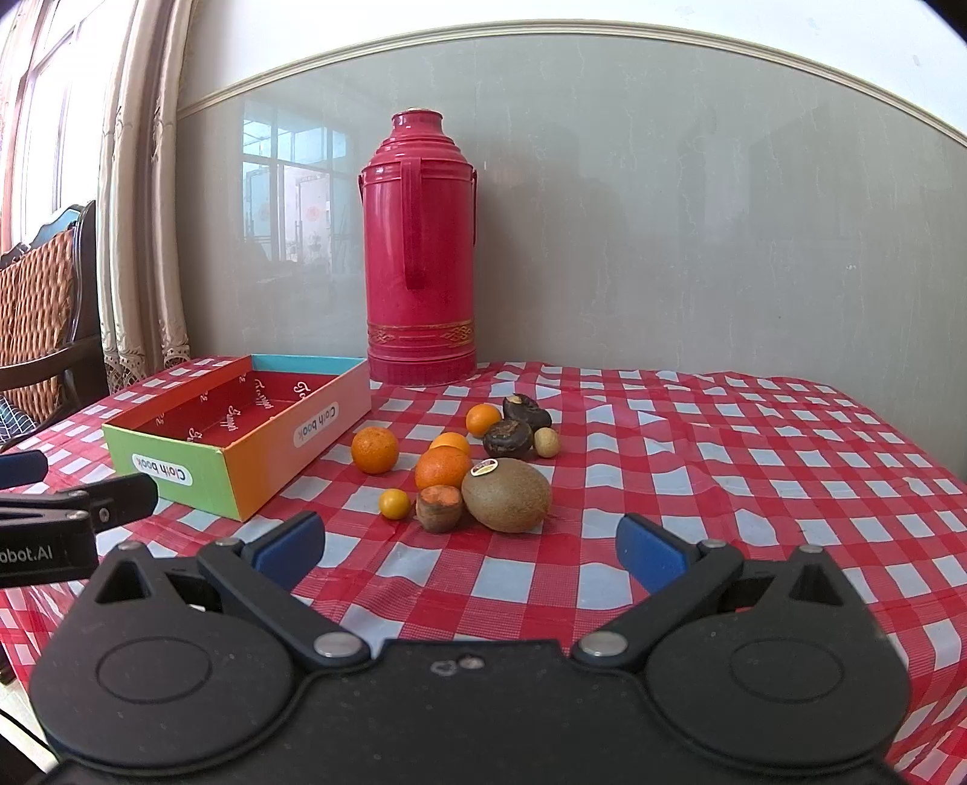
How far does the large orange located at x=374, y=451 lie from the point of view of this shot? Use millimeters.
=> 333 mm
Which has more distance from the camera: the cardboard box located at x=270, y=401 or the kiwi located at x=505, y=491?
=> the cardboard box
Does the kiwi located at x=505, y=491 fit in 41 mm of space side to side? Reply YES or NO.
=> NO
Distance of the large orange located at x=374, y=451 relative to the cardboard box located at x=270, y=401? Use millimeters.
=> 235 mm
